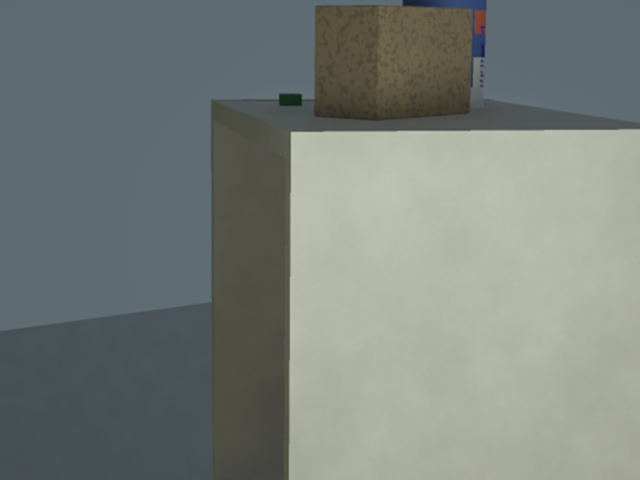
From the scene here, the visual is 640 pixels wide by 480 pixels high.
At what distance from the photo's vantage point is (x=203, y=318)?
5.916 meters

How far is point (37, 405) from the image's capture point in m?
4.520

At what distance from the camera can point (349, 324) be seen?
71.4cm

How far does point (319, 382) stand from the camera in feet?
2.348

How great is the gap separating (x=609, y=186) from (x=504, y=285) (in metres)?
0.083

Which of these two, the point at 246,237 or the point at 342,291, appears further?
the point at 246,237

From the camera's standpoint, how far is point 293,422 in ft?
2.349

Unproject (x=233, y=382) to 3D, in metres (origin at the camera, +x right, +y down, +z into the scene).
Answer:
(-0.070, 0.116, 1.040)

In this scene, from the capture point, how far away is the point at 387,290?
0.715 m

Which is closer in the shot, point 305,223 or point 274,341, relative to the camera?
point 305,223

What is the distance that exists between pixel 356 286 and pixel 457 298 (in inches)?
2.34

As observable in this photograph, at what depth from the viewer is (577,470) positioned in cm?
75.8

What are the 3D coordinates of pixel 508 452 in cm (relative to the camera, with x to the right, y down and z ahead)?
(11.0, 12.4, 74.7)

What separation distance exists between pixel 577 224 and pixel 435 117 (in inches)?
5.47

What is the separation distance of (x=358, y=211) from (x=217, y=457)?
40.7 centimetres

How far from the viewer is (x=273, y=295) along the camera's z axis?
1.035 m

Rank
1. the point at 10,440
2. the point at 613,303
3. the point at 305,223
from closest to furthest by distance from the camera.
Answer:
the point at 305,223, the point at 613,303, the point at 10,440

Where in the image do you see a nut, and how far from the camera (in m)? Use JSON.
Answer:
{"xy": [290, 99], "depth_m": 0.939}
